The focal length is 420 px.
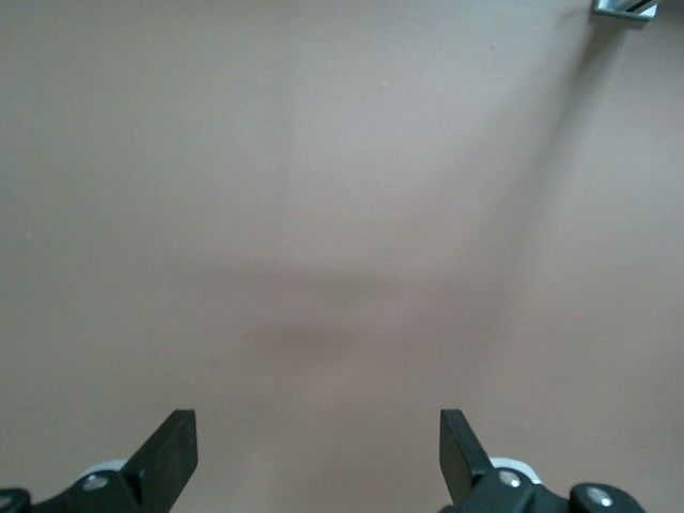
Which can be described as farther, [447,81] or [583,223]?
[583,223]

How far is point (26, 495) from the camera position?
100 mm

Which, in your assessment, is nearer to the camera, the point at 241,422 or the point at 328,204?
the point at 328,204

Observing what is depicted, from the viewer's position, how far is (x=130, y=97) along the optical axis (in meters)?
0.533

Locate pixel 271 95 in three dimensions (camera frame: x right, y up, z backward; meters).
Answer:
(-0.096, 0.218, -0.543)

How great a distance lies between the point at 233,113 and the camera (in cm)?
54.3

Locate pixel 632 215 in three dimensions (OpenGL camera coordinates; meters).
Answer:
(0.415, 0.066, -0.594)

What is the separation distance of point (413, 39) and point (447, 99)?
0.090 metres

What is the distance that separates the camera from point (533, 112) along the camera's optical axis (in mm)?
564

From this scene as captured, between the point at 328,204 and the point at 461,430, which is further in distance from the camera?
the point at 328,204

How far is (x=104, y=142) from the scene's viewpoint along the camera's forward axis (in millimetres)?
540

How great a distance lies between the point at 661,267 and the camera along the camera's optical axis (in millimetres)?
609

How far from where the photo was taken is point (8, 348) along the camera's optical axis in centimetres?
57.2

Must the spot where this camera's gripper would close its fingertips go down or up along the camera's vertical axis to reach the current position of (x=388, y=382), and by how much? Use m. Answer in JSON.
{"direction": "down", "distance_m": 0.116}

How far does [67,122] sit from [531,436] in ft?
2.623

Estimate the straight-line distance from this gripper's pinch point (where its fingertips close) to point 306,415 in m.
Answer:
0.480

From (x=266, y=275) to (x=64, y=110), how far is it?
33.5 centimetres

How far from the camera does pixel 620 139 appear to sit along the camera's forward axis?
57.6 cm

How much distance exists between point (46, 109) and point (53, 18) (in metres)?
0.110

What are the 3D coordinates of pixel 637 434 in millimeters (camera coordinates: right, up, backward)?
(462, -274, -649)

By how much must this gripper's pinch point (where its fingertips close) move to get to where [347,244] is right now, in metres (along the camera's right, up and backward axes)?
(0.014, 0.086, -0.414)

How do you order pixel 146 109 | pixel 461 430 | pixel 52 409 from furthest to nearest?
pixel 52 409 > pixel 146 109 > pixel 461 430

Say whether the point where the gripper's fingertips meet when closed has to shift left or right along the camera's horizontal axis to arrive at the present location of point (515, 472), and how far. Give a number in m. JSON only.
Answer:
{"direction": "right", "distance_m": 0.057}

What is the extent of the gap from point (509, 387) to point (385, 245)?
29.1cm

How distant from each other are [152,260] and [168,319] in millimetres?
85

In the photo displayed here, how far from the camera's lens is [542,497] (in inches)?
3.99

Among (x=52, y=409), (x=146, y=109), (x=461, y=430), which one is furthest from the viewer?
(x=52, y=409)
